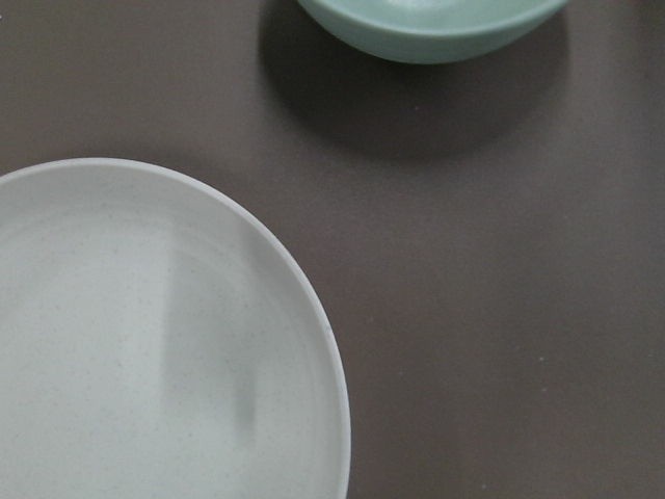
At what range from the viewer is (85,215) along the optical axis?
201 millimetres

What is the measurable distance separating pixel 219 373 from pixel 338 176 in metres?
0.096

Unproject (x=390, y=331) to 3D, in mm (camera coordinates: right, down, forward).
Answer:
(23, 34, 196)

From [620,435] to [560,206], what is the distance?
92mm

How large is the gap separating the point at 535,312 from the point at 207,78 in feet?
0.569

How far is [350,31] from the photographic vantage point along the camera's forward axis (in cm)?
16.4

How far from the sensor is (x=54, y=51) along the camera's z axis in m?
0.223

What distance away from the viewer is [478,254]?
0.649 ft

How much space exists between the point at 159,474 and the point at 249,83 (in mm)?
168

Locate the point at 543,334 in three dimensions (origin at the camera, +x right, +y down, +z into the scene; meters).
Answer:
(0.084, 0.034, 0.192)

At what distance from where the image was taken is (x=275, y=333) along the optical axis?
0.635 ft

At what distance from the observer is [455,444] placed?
189 millimetres

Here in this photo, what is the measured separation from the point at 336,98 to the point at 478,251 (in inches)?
3.54

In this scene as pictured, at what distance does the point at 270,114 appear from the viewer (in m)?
0.212

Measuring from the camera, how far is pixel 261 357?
19.4 cm

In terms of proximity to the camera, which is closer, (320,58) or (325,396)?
(325,396)

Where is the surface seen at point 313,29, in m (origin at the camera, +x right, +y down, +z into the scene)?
(-0.009, -0.098, 0.216)

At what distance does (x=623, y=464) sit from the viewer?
0.184 metres

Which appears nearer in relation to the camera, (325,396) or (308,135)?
(325,396)

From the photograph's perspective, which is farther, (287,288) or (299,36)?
(299,36)

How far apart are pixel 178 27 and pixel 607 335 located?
0.747ft
